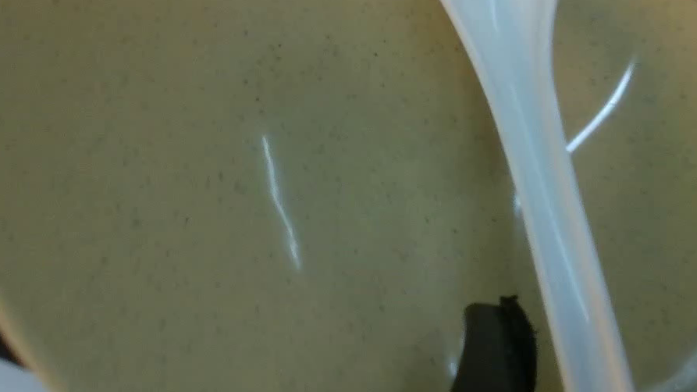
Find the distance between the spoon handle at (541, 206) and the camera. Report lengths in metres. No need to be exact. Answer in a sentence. The spoon handle at (541, 206) sits 0.15 m from the camera.
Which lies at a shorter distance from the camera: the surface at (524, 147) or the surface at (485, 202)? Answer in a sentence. Of the surface at (524, 147) and the surface at (485, 202), the shallower in depth is the surface at (524, 147).
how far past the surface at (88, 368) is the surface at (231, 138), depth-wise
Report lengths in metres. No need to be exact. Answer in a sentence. The surface at (231, 138) sits deeper in the scene than the surface at (88, 368), by 0.03 m.
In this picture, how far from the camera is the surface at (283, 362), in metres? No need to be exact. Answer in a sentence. From where the picture was taken, the surface at (283, 362) is about 0.16 m away.
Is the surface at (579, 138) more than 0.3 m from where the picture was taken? no
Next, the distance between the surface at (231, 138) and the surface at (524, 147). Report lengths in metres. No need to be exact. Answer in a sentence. A straight line from the surface at (231, 138) to the surface at (524, 147) would be 0.07 m long.
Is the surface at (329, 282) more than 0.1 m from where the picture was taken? yes
